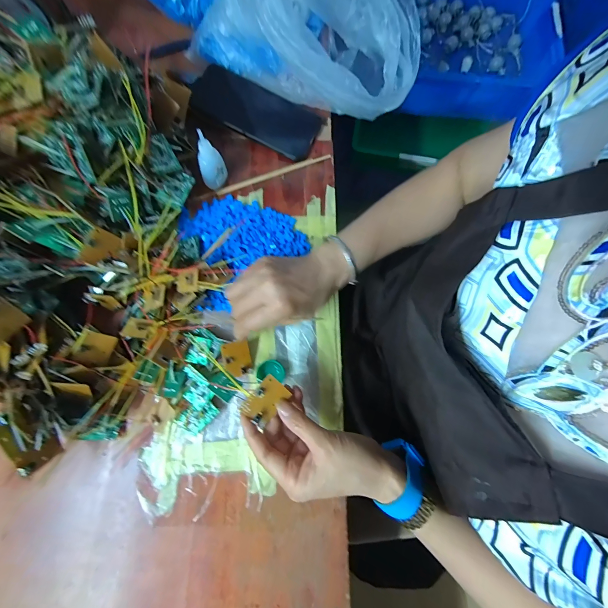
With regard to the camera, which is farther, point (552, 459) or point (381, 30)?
point (381, 30)

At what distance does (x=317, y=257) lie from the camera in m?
0.33

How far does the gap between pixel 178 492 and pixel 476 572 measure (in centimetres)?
30.0

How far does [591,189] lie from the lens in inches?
6.49

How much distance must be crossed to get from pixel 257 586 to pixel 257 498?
3.34 inches

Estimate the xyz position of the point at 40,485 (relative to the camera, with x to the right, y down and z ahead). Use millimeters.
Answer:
(-287, 199, 326)

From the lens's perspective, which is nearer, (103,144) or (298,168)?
(103,144)

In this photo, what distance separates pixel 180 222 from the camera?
1.280 ft

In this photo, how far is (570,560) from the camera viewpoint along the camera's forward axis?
6.77 inches

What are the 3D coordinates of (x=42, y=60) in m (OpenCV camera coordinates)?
(-0.243, -0.227, 0.278)

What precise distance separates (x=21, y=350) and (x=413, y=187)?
0.45m

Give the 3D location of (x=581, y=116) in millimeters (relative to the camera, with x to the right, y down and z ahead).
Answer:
(168, -114, 181)

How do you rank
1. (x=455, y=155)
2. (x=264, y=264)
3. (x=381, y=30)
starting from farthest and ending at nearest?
(x=381, y=30) > (x=455, y=155) > (x=264, y=264)

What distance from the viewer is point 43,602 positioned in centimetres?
30.7

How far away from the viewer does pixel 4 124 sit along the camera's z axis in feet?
0.93

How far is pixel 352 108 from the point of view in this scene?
391 mm

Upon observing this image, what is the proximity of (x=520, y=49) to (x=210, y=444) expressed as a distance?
1309mm

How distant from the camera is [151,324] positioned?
324mm

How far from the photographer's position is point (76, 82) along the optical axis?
10.71 inches

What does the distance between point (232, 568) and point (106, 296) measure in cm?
32.4

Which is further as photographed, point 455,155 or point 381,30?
point 381,30

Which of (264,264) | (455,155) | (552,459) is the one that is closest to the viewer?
(552,459)

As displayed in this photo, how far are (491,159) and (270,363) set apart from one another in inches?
12.41
